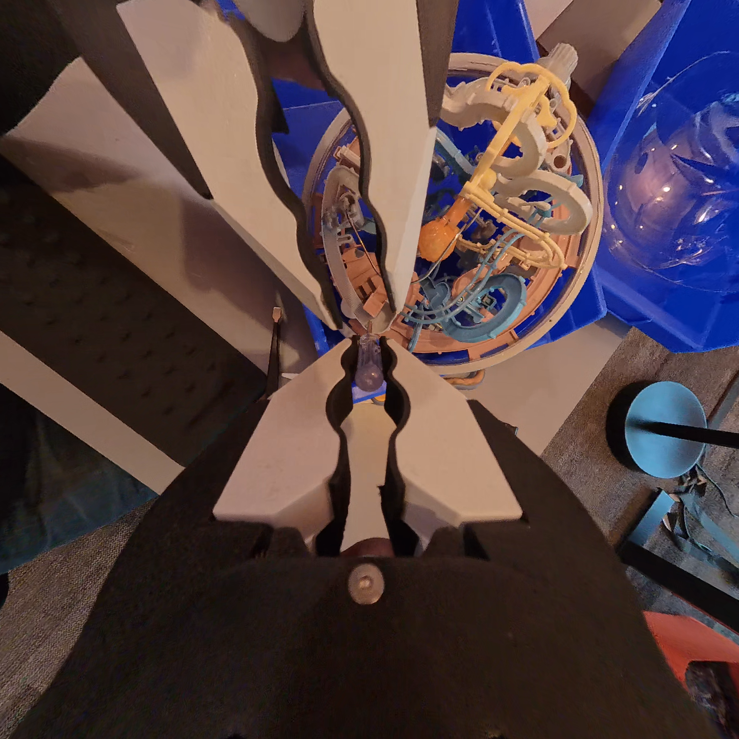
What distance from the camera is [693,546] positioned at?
1261 millimetres

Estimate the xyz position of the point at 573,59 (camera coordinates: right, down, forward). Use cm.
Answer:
(13.0, -19.7, 19.7)

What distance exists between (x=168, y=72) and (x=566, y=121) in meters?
0.196

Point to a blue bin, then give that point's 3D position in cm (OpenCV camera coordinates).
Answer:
[492, 36], at (9.9, -26.9, 25.0)

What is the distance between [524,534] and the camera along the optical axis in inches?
2.38

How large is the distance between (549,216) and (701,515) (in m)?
1.800

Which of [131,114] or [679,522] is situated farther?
[679,522]

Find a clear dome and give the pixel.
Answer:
(679,192)

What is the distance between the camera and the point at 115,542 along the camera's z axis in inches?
37.01

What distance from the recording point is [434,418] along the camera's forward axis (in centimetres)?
8.7

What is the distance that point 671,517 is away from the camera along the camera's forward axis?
1.259 m

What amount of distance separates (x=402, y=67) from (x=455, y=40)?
11.80 inches

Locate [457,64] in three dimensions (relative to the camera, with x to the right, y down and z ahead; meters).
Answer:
(0.057, -0.198, 0.200)

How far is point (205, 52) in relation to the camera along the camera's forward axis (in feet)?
0.252

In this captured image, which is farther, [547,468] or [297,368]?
[297,368]

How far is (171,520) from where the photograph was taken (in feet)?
0.203

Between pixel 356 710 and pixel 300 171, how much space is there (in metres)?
0.351

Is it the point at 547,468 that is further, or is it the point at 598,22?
the point at 598,22

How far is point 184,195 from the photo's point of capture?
27.9 centimetres
